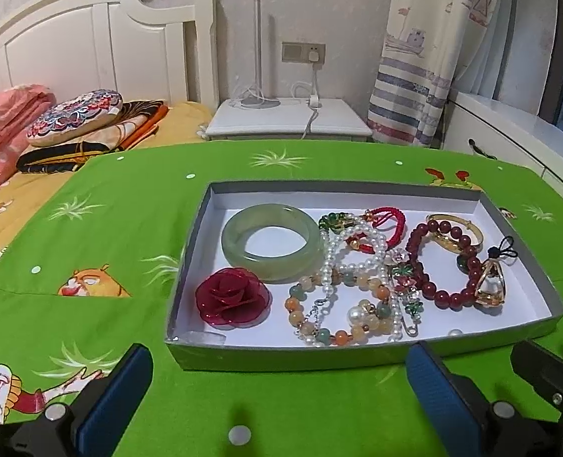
farthest of the jewelry at (356, 271) and the shallow tray at (306, 360): The jewelry.
farthest of the point at (471, 345) and the green cloth at (306, 431): The point at (471, 345).
farthest of the point at (416, 437) and the point at (188, 334): The point at (188, 334).
